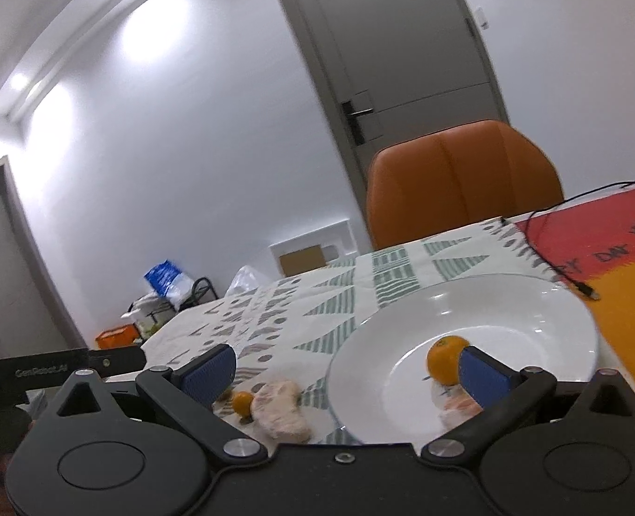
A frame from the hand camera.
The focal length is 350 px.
In three-dimensional space, how far apart are the surface at column 484, row 362 and the surface at column 275, row 428?
Answer: 0.21 m
Find the distance between the surface at column 117, row 345 and the camera.
Answer: 2.26 m
How far away from the viewer does the surface at column 505, row 93 sit?
Answer: 1.37 m
How far is the surface at column 454, row 373 from where the picture was taken?
Answer: 0.23 m
Does the camera see the surface at column 484, row 362 from a shorter distance than the surface at column 283, row 126?
Answer: yes
How far are the surface at column 332, row 221 and the surface at column 283, row 126 from each other?
Answer: 0.56 m
How much distance separates the camera from the surface at column 332, row 221?
Answer: 1.83 m
